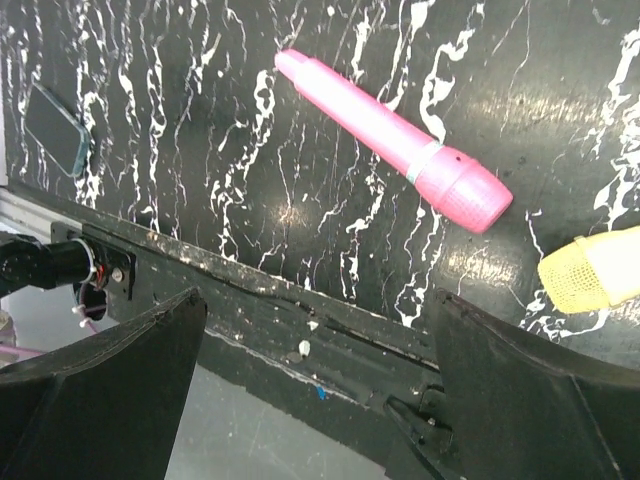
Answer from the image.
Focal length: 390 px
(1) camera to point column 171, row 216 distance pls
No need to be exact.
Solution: Roughly 48 centimetres.
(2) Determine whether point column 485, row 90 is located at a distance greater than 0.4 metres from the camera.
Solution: No.
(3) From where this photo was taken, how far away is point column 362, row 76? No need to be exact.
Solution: Roughly 34 centimetres.
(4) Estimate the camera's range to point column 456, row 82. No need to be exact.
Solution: Roughly 30 centimetres.
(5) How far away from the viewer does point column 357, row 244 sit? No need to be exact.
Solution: Roughly 36 centimetres.
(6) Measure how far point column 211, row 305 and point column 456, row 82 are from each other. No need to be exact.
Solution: Roughly 36 centimetres.
